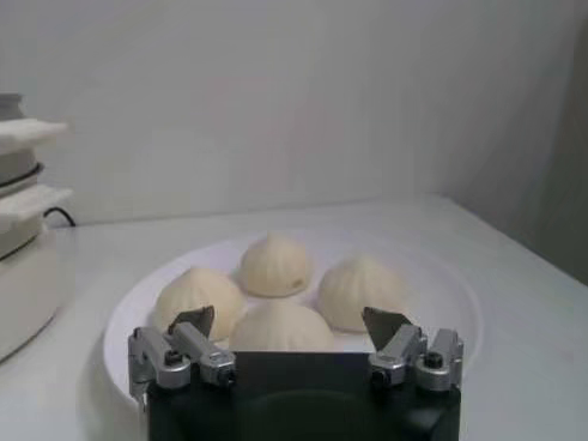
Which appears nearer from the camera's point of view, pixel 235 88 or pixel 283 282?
pixel 283 282

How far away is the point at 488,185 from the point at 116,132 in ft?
2.031

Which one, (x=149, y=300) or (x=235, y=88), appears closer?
(x=149, y=300)

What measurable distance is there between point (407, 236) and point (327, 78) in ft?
0.876

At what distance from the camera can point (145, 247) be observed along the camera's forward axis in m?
0.594

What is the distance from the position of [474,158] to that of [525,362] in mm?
407

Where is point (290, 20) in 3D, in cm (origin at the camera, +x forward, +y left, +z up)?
(57.0, 0.6, 29.0)

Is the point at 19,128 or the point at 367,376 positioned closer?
the point at 367,376

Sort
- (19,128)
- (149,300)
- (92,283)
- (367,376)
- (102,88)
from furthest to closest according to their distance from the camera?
(102,88)
(92,283)
(149,300)
(19,128)
(367,376)

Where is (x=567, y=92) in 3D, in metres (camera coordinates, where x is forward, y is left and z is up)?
(0.636, -0.427, 0.200)

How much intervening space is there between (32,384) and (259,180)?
0.421 metres

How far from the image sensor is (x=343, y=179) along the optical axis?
659 millimetres

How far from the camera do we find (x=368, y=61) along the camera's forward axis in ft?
1.961

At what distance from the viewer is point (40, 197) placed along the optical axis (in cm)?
32.0

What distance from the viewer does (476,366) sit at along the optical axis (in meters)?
0.334

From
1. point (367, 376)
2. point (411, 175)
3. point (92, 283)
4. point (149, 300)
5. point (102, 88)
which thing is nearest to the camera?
point (367, 376)

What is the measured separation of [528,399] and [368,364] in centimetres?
21.3

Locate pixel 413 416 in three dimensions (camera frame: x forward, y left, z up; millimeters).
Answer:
(132, -40, -65)

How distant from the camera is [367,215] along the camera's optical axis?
0.668 m

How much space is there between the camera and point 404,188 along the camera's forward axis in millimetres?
672

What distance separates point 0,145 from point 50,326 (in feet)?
0.683

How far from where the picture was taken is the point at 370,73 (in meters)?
0.604

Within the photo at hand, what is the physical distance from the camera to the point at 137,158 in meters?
0.624
